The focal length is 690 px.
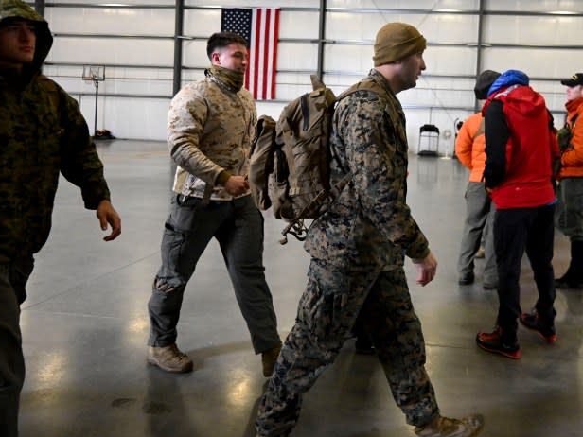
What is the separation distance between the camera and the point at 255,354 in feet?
12.8

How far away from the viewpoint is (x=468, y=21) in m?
24.4

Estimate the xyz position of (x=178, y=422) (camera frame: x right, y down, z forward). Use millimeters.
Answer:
(-489, 882, 3009)

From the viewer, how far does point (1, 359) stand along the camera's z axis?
2228mm

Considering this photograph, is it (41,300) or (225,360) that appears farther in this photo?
(41,300)

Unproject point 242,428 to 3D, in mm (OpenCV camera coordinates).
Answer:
(-209, 898, 2977)

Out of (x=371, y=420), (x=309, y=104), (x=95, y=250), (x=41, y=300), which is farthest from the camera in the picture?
(x=95, y=250)

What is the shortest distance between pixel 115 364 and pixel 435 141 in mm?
22768

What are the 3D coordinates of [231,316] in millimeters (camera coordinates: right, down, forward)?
(-406, 662, 4686)

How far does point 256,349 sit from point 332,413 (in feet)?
1.98

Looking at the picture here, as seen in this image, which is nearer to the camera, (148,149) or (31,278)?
(31,278)

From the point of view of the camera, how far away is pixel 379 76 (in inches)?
101

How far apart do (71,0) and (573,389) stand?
90.8 feet

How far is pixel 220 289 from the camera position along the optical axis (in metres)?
5.42

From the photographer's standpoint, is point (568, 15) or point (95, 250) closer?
point (95, 250)

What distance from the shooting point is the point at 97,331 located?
4.24 metres

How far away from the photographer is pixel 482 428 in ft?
9.38

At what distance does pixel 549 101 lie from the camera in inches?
929

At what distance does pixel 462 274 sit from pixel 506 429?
293 centimetres

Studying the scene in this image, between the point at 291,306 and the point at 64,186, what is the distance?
8.02 m

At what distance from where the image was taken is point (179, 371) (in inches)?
141

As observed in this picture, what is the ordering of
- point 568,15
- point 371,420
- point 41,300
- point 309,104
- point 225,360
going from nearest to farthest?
point 309,104 < point 371,420 < point 225,360 < point 41,300 < point 568,15

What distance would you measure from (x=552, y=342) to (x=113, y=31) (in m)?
25.8
